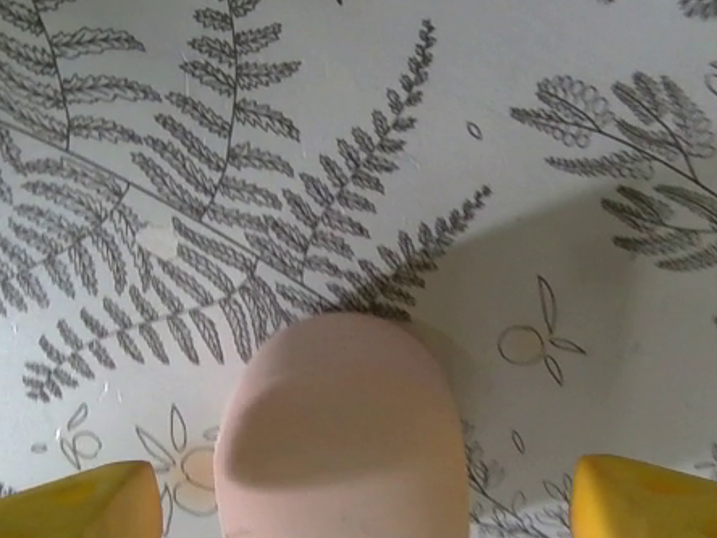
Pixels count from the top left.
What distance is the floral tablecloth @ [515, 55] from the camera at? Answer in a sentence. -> The distance from the camera to the floral tablecloth @ [515, 55] is 0.098 m.
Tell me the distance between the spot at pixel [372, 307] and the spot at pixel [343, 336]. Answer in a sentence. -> From the spot at pixel [372, 307] to the spot at pixel [343, 336] it is 0.011 m.
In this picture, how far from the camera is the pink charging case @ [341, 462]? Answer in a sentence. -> The distance from the camera to the pink charging case @ [341, 462] comes out to 0.095 m.
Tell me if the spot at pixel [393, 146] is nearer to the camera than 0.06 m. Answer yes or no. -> No.
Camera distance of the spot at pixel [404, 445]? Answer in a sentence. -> The scene depth at the spot at pixel [404, 445] is 0.096 m.
